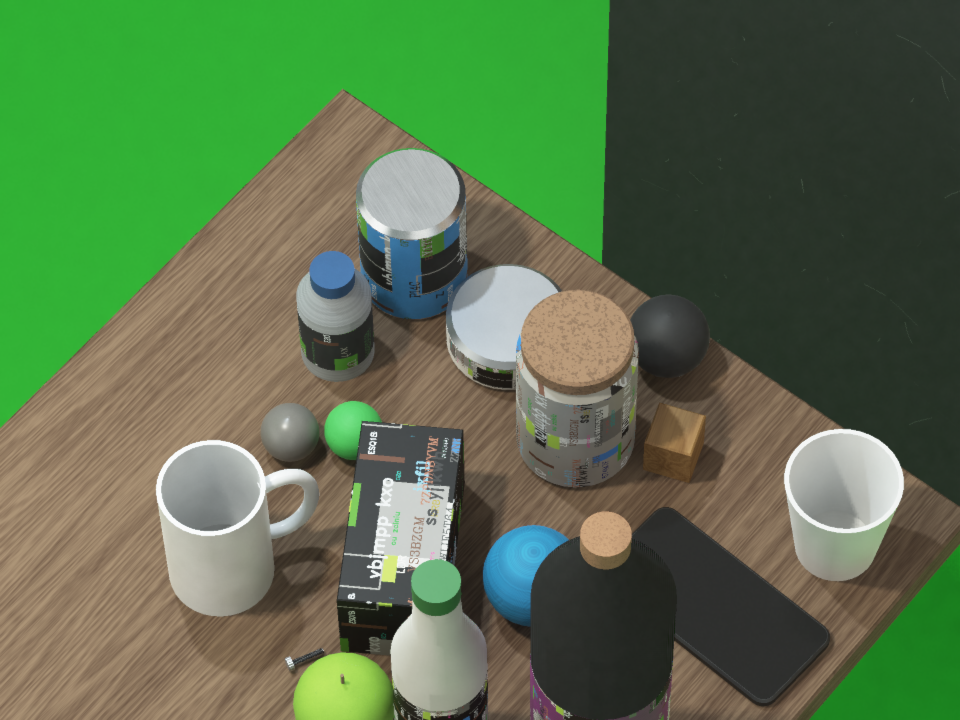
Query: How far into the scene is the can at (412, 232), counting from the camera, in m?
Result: 2.78
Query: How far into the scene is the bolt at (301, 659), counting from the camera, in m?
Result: 2.73
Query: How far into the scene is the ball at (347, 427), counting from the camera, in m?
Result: 2.78
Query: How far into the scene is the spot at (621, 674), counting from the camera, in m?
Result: 2.49
